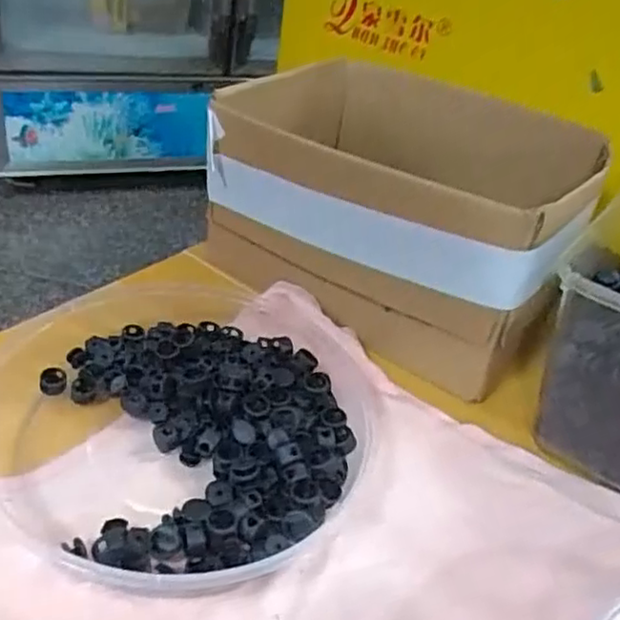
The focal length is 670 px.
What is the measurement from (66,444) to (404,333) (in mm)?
248

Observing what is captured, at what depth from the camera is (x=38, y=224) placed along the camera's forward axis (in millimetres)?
1620

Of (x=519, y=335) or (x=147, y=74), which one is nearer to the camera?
(x=519, y=335)

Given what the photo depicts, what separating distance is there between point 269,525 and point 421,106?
43.7 cm

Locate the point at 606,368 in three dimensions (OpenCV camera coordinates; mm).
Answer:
(169, 33, 395)

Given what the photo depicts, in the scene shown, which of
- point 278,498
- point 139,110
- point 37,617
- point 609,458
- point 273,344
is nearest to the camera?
point 37,617

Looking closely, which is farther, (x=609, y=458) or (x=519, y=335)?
(x=519, y=335)

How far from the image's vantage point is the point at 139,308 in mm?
486

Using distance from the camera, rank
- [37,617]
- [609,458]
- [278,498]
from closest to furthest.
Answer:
1. [37,617]
2. [278,498]
3. [609,458]

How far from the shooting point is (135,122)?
1.614m

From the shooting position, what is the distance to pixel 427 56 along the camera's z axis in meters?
0.699

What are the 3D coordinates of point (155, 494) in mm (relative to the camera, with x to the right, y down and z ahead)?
(-89, 107, 389)

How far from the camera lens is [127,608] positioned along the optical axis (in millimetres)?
335

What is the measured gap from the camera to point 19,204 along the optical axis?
5.343 ft

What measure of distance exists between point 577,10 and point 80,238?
52.48 inches

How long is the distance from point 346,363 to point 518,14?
1.312ft

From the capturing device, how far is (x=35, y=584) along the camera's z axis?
337 millimetres

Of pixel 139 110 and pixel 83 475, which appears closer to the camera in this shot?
pixel 83 475

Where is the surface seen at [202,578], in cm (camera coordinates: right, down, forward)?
(-5.0, 12.5, 31.7)

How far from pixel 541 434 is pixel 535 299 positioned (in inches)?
3.69

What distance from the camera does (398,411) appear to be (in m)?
0.474

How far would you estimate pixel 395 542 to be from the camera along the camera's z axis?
38.9 centimetres

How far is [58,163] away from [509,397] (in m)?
1.436
